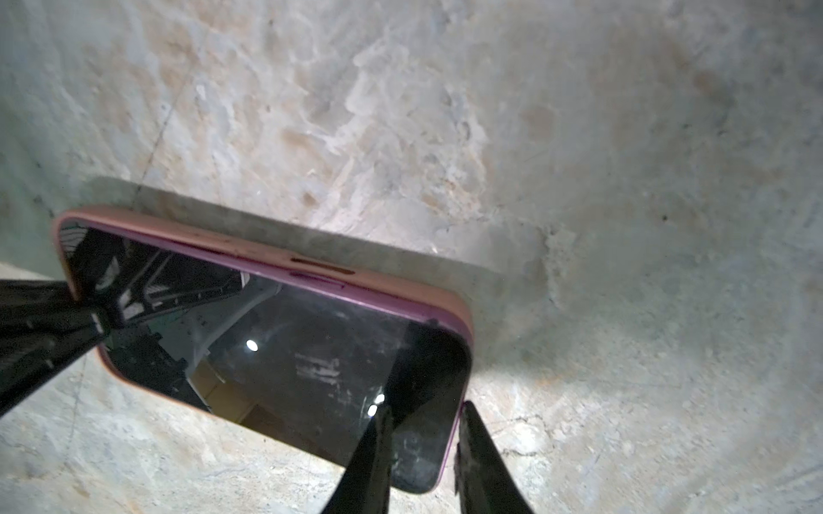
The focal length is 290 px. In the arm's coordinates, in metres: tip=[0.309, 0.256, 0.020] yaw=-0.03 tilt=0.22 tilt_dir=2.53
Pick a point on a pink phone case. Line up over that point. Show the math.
Pink phone case: at (267, 253)
Spot straight below the gripper: (420, 415)
Offset right in the picture ≈ -0.052 m
Offset up in the picture ≈ 0.047 m
Picture right, in the arm's axes = (cos(yaw), sin(yaw)) = (cos(-0.03), sin(-0.03)) = (1.000, -0.030)
Picture up, in the arm's axes = (-sin(yaw), cos(yaw)) = (0.030, 1.000)
Move = offset right × picture right + offset up × picture up = -0.052 × (1.000, -0.030) + 0.047 × (0.030, 1.000) = (-0.051, 0.049) m
Goal = tip + move = (0.309, 0.256) + (-0.051, 0.049) = (0.258, 0.305) m
Length of the move = √((-0.051)² + 0.049²) = 0.071 m
Lined up to begin with (within 0.02 m)? 0.071 ≥ 0.02, so no
